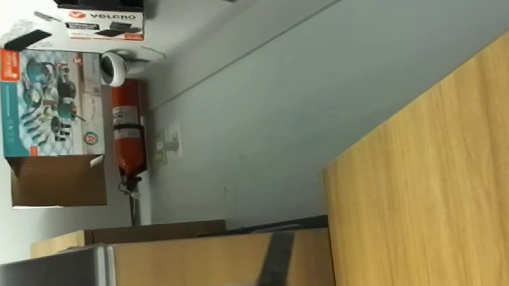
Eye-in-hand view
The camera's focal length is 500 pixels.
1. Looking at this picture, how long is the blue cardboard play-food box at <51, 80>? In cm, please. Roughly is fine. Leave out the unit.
42
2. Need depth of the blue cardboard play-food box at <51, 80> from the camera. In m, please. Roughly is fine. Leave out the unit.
1.36
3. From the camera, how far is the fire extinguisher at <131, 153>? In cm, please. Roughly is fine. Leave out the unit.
165
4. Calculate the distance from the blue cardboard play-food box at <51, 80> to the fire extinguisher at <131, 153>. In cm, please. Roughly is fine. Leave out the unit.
35
